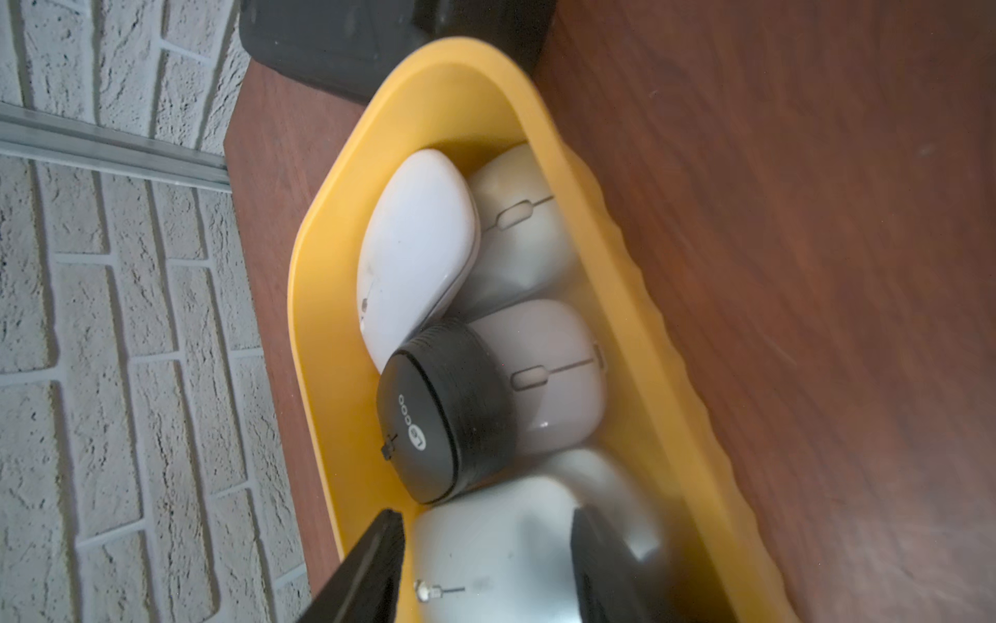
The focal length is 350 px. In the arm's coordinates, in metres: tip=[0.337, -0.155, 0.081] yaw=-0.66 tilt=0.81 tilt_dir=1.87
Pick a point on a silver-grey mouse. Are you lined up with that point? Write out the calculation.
Silver-grey mouse: at (496, 550)
Going straight down, the gripper lands at: (567, 463)
Error right in the image ≈ -0.012 m
Error up in the image ≈ -0.022 m
Image right, in the arm's axes = (cos(yaw), sin(yaw)) = (cos(-0.66), sin(-0.66)) = (0.790, -0.613)
Image up, in the arm's axes = (-sin(yaw), cos(yaw)) = (0.613, 0.790)
Move = error right · image right + error up · image up = -0.012 · (0.790, -0.613) + (-0.022) · (0.613, 0.790) = (-0.023, -0.010) m
Target = tip + move = (0.337, -0.155) + (-0.023, -0.010) = (0.314, -0.165) m
Distance to move = √((-0.023)² + (-0.010)²) = 0.025 m
Lined up (within 0.02 m)? 0.025 ≥ 0.02, so no
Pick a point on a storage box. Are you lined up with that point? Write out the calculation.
Storage box: at (322, 227)
Going straight down, the gripper lands at: (567, 463)
Error right in the image ≈ -0.104 m
Error up in the image ≈ 0.089 m
Image right, in the arm's axes = (cos(yaw), sin(yaw)) = (cos(-0.66), sin(-0.66)) = (0.790, -0.613)
Image up, in the arm's axes = (-sin(yaw), cos(yaw)) = (0.613, 0.790)
Move = error right · image right + error up · image up = -0.104 · (0.790, -0.613) + 0.089 · (0.613, 0.790) = (-0.028, 0.134) m
Target = tip + move = (0.337, -0.155) + (-0.028, 0.134) = (0.309, -0.021) m
Distance to move = √((-0.028)² + 0.134²) = 0.137 m
Lined up (within 0.02 m)? 0.137 ≥ 0.02, so no
